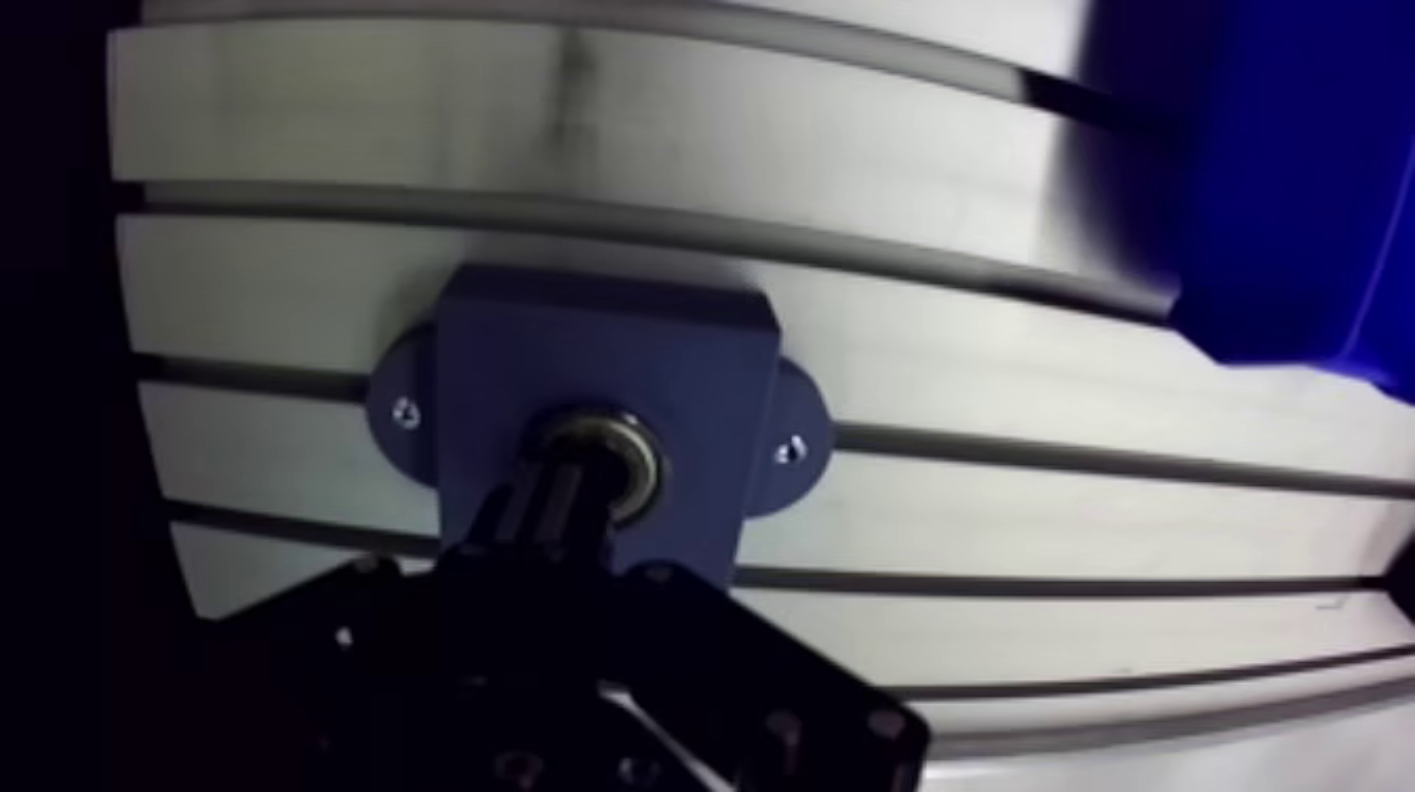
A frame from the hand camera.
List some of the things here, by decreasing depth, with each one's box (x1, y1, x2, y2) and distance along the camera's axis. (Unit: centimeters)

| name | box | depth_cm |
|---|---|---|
| blue plastic part | [434, 265, 779, 588] | 17.1 |
| blue plastic part | [1169, 0, 1415, 402] | 14.0 |

